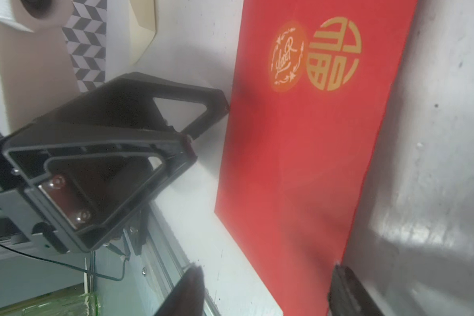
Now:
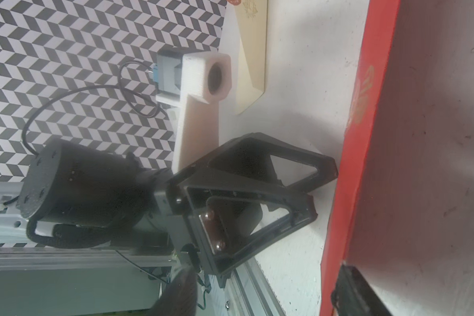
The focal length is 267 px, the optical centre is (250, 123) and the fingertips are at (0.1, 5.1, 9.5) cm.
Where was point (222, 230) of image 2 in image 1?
[82, 198]
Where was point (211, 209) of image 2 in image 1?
[57, 174]
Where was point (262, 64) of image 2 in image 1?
out of view
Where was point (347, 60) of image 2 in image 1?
out of view
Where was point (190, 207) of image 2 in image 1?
[23, 177]
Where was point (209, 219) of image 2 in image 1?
[57, 188]
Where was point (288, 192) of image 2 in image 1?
[159, 136]
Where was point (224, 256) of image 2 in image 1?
[90, 228]
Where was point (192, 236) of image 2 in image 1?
[40, 213]
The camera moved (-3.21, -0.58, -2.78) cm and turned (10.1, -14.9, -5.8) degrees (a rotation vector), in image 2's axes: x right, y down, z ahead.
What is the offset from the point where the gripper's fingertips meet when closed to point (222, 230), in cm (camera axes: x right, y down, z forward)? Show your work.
In image 1: (82, 198)
Lens distortion: small
Without the rotation = (82, 198) rotated by (-10.1, 14.9, 5.8) degrees = (152, 226)
Disparity in x = 152 - 222 = -70 px
Pixels from centre = 152 - 250 = -98 px
Depth = (focal length * move right - pixels from centre * move ahead) / disparity = (267 * (-3.21) - (-98) * (-2.78)) / (-70) = (-857.07 - 272.44) / (-70) = -1129.51 / (-70) = 16.1 cm
Right of the camera ≈ -1.7 cm
Down from the camera ≈ 6.0 cm
From the fingertips = (right, down, depth) - fingertips = (-1.7, 6.0, 16.1) - (0.1, 5.1, 9.5) = (-1.8, 0.9, 6.6) cm
Would the fingertips close on that exact spot? no
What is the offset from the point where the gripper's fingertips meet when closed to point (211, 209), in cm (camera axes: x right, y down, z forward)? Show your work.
In image 1: (57, 174)
Lens distortion: small
Without the rotation = (57, 174) rotated by (-10.1, 14.9, 5.8) degrees = (137, 199)
Disparity in x = 137 - 211 = -74 px
Pixels from centre = 137 - 250 = -113 px
Depth = (focal length * move right - pixels from centre * move ahead) / disparity = (267 * (-3.21) - (-113) * (-2.78)) / (-74) = (-857.07 - 314.14) / (-74) = -1171.21 / (-74) = 15.8 cm
Right of the camera ≈ -2.3 cm
Down from the camera ≈ 4.7 cm
From the fingertips = (right, down, depth) - fingertips = (-2.3, 4.7, 15.8) - (0.1, 5.1, 9.5) = (-2.4, -0.4, 6.3) cm
Would the fingertips close on that exact spot? no
